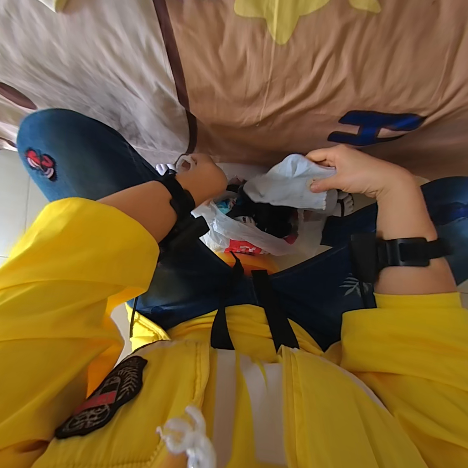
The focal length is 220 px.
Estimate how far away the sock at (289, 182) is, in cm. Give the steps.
Edges: (245, 182), (327, 196)
True span ≈ 15.7 cm
Span in the image = √((327 - 245)² + (196 - 182)²) = 83 px
Depth = focal length × true span / span in the image = 220 × 15.7 / 83 = 41.6 cm
